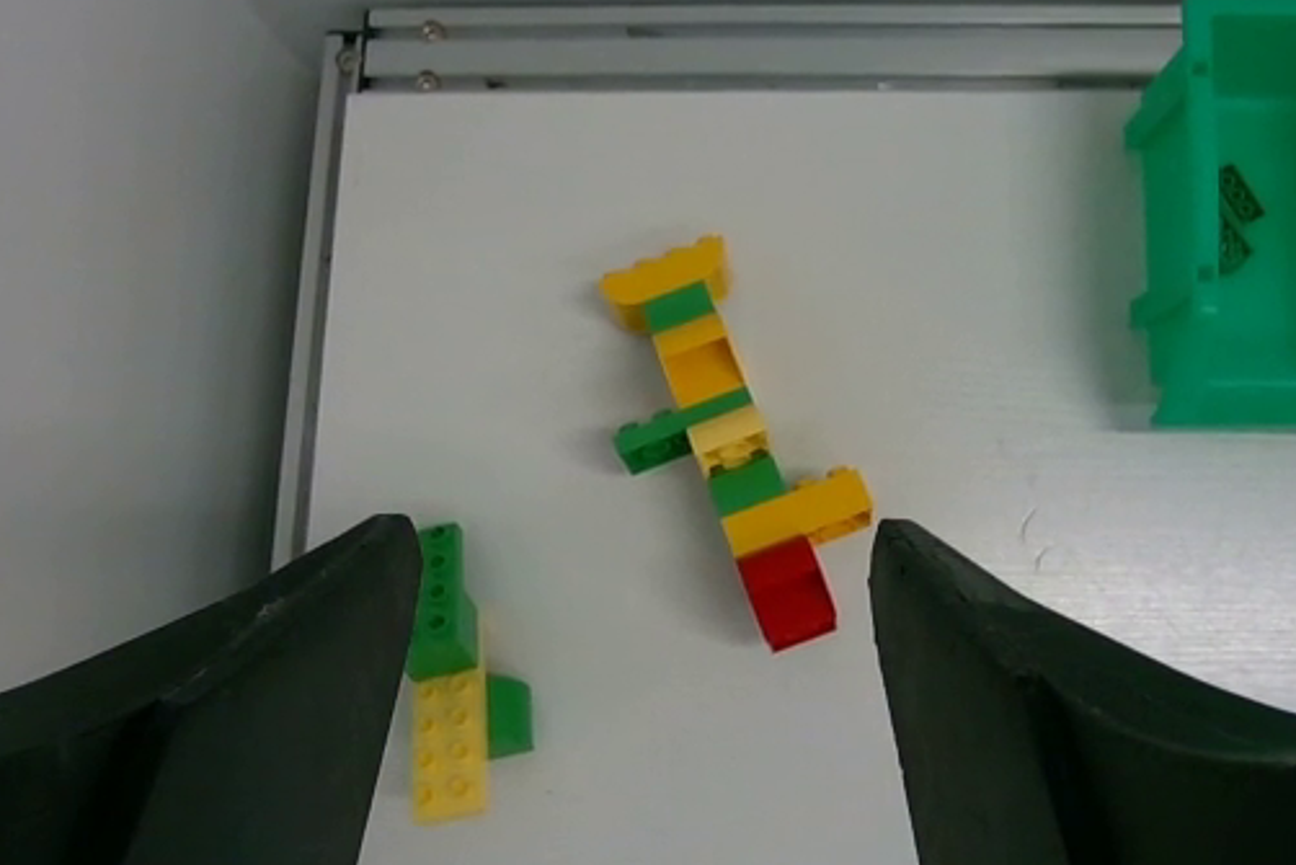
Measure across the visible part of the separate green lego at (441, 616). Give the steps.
Actual span ≈ 6.9 cm
Opposite edges: (441, 525), (441, 675)
Span in pixels = 675 − 525 = 150 px
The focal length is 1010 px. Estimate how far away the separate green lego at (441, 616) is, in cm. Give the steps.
Distance from the camera = focal length × actual span / span in pixels = 1010 × 6.9 / 150 = 46.5 cm
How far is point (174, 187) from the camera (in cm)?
52.3
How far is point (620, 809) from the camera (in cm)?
46.6
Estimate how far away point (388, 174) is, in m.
0.53
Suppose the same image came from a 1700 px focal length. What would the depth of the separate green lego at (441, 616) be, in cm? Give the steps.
Distance from the camera = focal length × actual span / span in pixels = 1700 × 6.9 / 150 = 78.2 cm
